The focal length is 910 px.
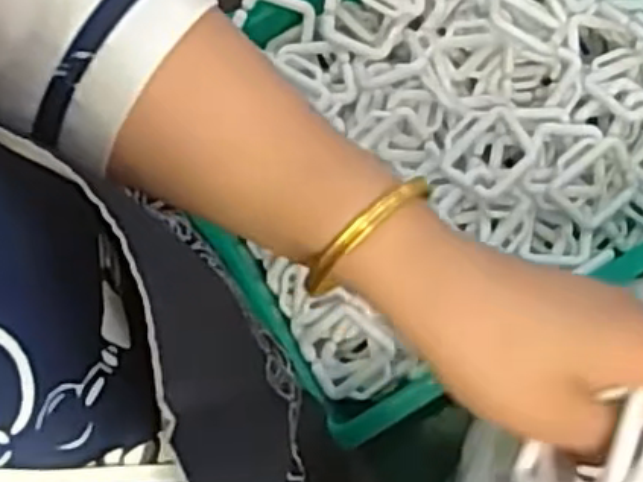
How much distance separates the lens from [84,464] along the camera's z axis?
0.237 m

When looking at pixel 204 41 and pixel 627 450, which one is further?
pixel 204 41

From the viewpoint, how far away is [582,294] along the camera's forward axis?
0.318 metres

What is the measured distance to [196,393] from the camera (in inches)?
10.09

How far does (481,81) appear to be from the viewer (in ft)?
1.839

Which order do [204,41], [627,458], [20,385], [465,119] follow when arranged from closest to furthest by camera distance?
[20,385] < [627,458] < [204,41] < [465,119]

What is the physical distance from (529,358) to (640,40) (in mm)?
309

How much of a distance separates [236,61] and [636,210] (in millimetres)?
319

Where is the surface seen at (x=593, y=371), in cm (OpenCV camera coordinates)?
(9.5, 4.6, 31.2)

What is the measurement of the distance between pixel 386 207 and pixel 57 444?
0.478 feet

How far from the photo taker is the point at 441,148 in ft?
1.817

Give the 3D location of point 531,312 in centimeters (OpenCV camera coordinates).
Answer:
(7.3, 2.5, 31.4)

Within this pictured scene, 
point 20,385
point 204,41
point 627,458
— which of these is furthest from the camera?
point 204,41

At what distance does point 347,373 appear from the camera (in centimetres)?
54.7

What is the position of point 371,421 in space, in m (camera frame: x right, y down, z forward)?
(0.029, 0.103, 0.524)

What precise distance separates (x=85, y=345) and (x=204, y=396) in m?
0.038

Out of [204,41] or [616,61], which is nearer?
[204,41]

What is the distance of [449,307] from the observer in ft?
1.043

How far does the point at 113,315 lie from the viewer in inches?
9.95

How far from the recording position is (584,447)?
32.0 cm

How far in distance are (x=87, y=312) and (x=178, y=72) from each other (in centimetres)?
12.2

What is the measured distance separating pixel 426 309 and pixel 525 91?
0.966 feet

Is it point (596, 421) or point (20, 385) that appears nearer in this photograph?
point (20, 385)
